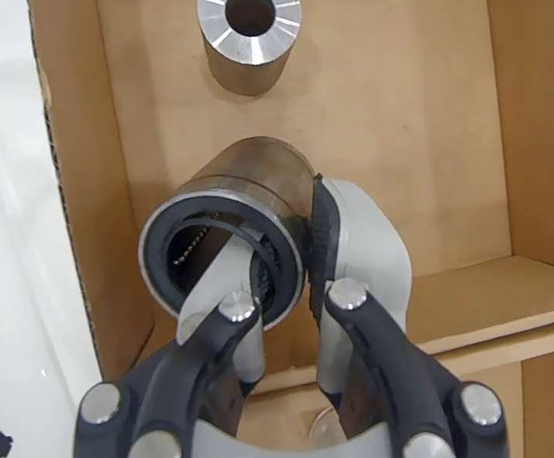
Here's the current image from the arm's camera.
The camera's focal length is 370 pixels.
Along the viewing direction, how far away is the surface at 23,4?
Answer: 17.0 cm.
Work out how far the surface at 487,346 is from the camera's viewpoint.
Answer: 13.6 cm.
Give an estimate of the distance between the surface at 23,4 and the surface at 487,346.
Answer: 25.4 cm.
